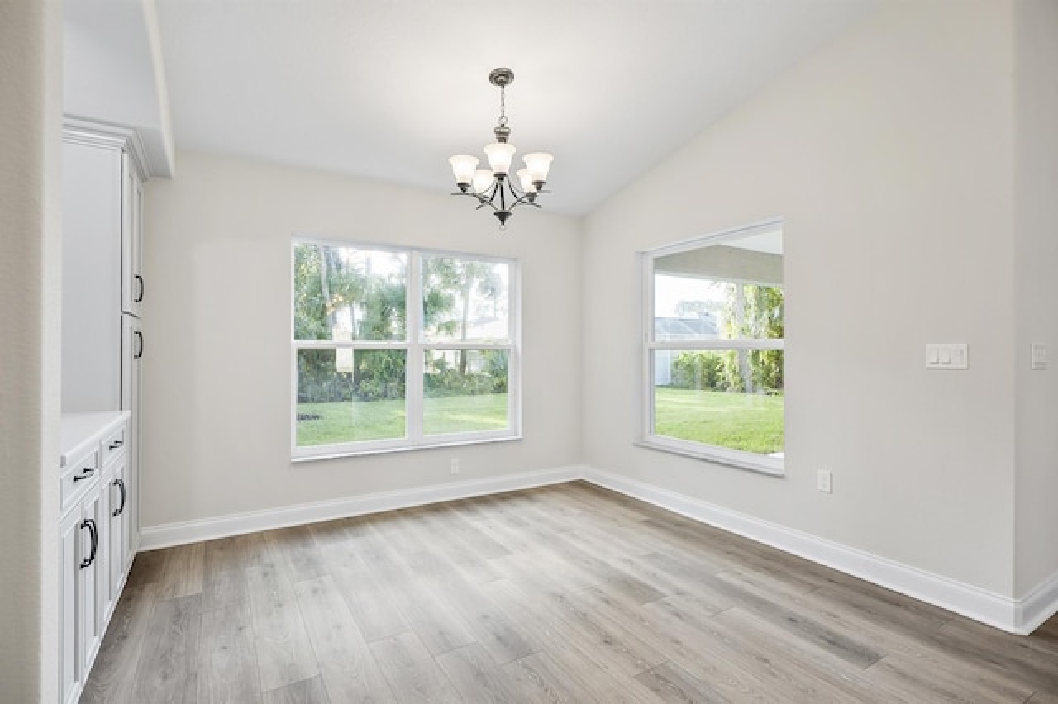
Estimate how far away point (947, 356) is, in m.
2.566
